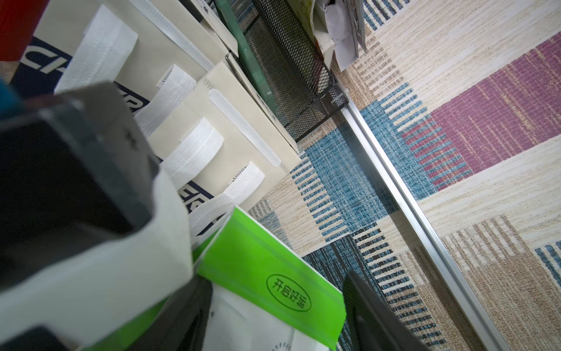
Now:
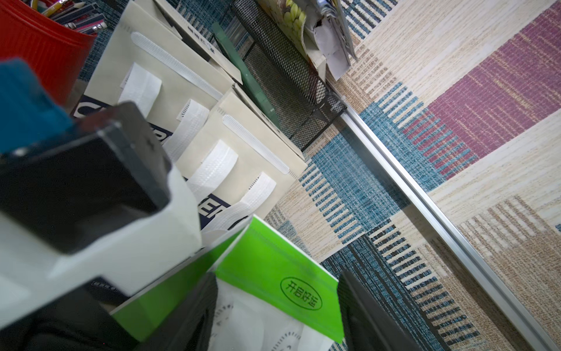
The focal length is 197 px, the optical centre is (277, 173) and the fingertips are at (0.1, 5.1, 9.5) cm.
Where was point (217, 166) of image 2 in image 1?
[199, 148]
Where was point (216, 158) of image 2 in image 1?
[197, 139]
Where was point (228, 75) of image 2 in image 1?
[222, 43]
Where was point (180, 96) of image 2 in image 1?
[162, 59]
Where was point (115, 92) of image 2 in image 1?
[75, 39]
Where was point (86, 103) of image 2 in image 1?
[37, 48]
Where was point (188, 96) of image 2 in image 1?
[171, 61]
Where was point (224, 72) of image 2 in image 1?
[217, 38]
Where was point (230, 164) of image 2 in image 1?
[214, 148]
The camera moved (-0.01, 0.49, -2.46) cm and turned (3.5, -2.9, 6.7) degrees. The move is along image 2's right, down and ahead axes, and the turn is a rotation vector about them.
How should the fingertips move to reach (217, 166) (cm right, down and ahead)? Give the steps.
Match in image 1: (199, 148)
Lens distortion: small
With the camera's turn undone = (199, 148) rotated by (-3.5, 2.9, -6.7) degrees = (209, 169)
Parallax in x = 209 − 217 = -8 px, too small to triangulate
Depth by eye ≈ 18.6 cm
Right of the camera = (x − centre x) × depth ÷ focal length = (217 − 277) × 18.6 ÷ 197 = -5.7 cm
Down from the camera = (y − centre y) × depth ÷ focal length = (166 − 173) × 18.6 ÷ 197 = -0.7 cm
Offset = (right, down, depth) − fingertips = (-5.7, -0.7, 18.6) − (0.1, 5.1, 9.5) = (-5.8, -5.8, 9.1) cm
If I closed now, would that point be between the fingertips? no
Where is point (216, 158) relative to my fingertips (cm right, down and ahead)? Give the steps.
Match in image 1: (197, 139)
Lens distortion: small, but non-square pixels can throw off triangulation
Depth by eye ≈ 18.6 cm
Right of the camera = (x − centre x) × depth ÷ focal length = (216 − 277) × 18.6 ÷ 197 = -5.8 cm
Down from the camera = (y − centre y) × depth ÷ focal length = (158 − 173) × 18.6 ÷ 197 = -1.4 cm
Offset = (right, down, depth) − fingertips = (-5.8, -1.4, 18.6) − (0.1, 5.1, 9.5) = (-5.9, -6.5, 9.1) cm
If I closed now, would that point be between the fingertips? no
